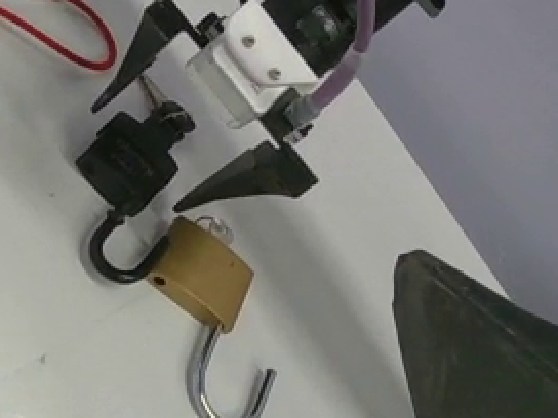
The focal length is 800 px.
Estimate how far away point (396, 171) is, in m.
0.762
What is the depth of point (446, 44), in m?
0.807
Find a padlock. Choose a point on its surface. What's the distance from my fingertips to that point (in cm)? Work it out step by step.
Where the fingertips would meet: at (176, 265), depth ~ 14.9 cm
Padlock: at (200, 273), depth ~ 51.2 cm
Forward = object depth - fingertip depth = 51.2 - 14.9 = 36.3 cm
Right of the fingertips ~ 0.6 cm
Down from the fingertips ~ 5.0 cm
Straight-line distance = sqrt(forward**2 + right**2 + down**2) = sqrt(36.3**2 + 0.6**2 + 5.0**2) = 36.6 cm
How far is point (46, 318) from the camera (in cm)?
44.8
